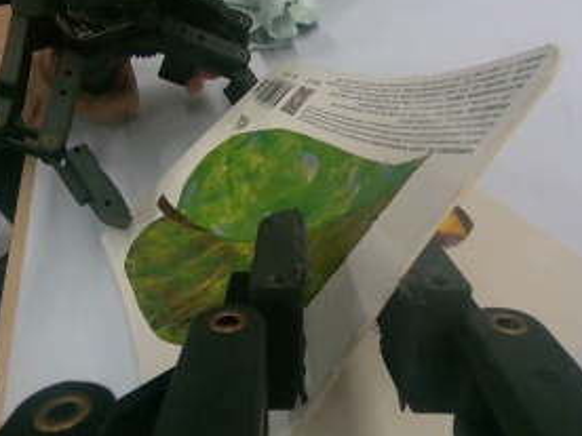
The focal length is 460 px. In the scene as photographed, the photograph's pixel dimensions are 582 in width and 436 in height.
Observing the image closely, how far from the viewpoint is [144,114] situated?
1.035 ft

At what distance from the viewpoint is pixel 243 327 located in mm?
71

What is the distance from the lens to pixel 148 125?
1.004 feet

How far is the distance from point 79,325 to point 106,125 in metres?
0.155

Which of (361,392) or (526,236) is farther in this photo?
(526,236)

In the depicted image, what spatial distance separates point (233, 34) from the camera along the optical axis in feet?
0.853

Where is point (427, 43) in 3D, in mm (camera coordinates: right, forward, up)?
(90, 303, 116)

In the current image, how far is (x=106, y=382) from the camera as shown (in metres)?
0.193

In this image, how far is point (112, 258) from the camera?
22.6 centimetres

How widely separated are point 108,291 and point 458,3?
0.301m

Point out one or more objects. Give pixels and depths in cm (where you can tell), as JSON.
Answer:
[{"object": "cover", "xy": [275, 192]}, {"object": "cream inner page", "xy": [536, 264], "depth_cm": 18.7}]

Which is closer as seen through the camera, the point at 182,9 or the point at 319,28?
the point at 182,9

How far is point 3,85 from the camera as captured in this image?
0.198m

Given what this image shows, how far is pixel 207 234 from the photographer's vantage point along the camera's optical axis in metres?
0.199

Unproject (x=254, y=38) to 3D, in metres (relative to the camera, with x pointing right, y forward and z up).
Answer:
(-0.027, 0.344, 0.134)

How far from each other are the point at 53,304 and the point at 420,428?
17.8 cm

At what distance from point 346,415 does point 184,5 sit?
21.7 cm

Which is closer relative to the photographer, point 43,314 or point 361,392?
point 361,392
